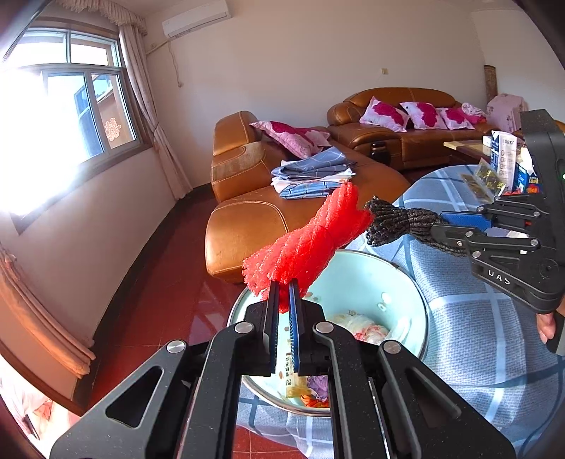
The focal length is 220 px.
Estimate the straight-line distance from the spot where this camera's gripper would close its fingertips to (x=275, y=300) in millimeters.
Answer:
31

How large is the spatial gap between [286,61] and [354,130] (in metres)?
1.24

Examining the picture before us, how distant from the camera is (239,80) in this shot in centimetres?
202.6

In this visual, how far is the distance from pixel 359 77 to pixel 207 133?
1.99 m

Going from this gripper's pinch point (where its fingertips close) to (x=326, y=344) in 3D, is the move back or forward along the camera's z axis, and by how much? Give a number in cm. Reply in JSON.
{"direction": "back", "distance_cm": 5.9}

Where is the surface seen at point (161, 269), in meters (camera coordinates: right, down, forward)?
(-0.930, 0.292, 1.462)

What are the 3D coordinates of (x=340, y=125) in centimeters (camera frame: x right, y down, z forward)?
(61.2, -114.2, 208.6)

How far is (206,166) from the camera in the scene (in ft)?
8.17

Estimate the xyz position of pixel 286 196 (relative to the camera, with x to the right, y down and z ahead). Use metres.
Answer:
(0.017, -0.152, 0.942)

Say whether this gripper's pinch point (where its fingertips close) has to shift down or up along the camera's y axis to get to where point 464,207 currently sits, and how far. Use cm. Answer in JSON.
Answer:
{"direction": "up", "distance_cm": 7.5}

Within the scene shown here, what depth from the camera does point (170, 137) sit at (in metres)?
2.23

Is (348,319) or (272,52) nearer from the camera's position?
(348,319)

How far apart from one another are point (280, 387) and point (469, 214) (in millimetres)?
330

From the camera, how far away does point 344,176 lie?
0.90 m

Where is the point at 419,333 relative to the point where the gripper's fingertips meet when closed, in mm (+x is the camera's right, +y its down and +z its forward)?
(138, 68, 41)

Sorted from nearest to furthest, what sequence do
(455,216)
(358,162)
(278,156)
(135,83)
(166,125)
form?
(455,216)
(358,162)
(278,156)
(135,83)
(166,125)

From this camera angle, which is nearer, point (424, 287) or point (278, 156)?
point (424, 287)

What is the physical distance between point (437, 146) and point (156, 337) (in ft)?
8.59

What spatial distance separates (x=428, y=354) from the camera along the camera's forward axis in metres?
0.15

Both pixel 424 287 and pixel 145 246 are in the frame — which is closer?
pixel 424 287

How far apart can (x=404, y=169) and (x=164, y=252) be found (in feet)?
7.47

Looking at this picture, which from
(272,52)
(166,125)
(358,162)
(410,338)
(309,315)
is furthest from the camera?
(166,125)

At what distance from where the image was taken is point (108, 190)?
50.25 inches

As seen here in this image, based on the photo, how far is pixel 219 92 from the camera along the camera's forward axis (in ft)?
6.78

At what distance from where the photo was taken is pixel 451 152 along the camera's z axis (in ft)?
3.75

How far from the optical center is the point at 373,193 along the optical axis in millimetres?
861

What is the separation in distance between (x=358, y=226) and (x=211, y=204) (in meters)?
2.29
